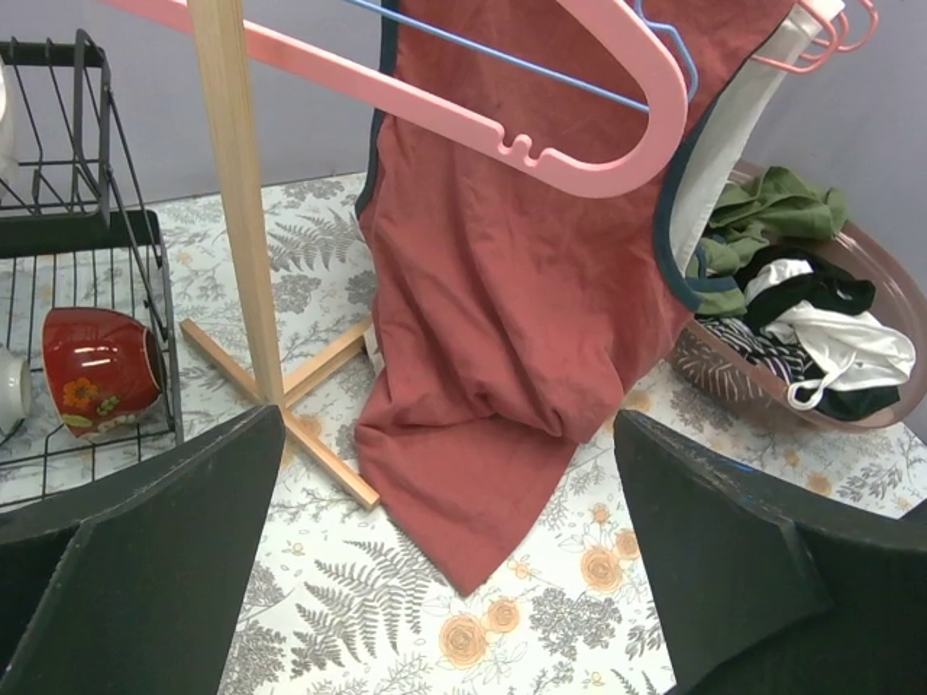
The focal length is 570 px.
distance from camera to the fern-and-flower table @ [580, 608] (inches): 19.8
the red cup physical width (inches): 3.4
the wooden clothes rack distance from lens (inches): 13.3
